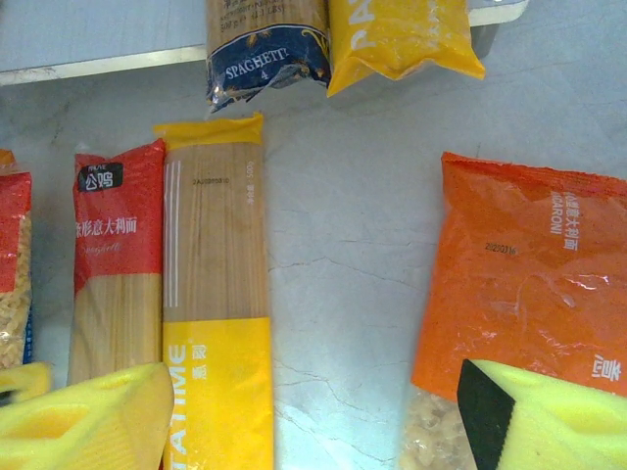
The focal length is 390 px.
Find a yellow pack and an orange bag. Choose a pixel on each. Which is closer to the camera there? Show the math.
Yellow pack: pixel (216, 294), depth ≈ 26.8 cm
Orange bag: pixel (529, 294), depth ≈ 20.6 cm
Depths: 20.6 < 26.8
Answer: orange bag
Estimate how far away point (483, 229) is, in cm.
22.6
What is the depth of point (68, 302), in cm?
32.2
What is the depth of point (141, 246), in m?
0.275
